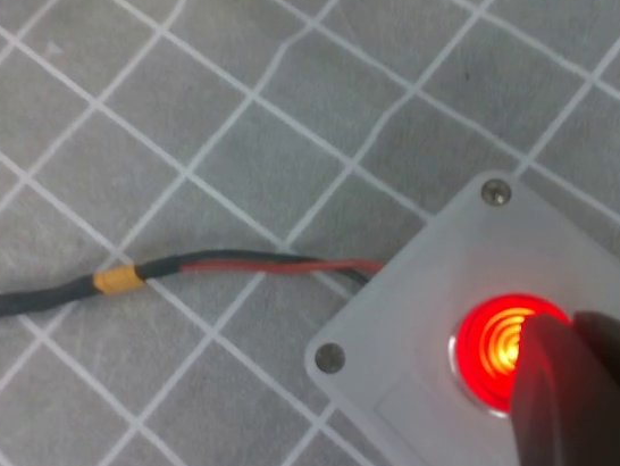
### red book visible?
no

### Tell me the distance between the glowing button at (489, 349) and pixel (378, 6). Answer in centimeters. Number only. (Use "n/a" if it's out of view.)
16.7

